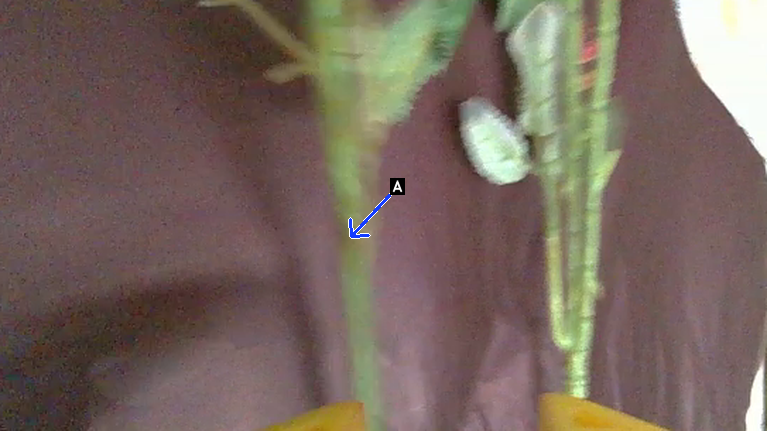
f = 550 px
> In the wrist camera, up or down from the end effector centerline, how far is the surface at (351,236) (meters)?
up 0.009
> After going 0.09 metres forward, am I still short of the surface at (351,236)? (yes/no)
No.
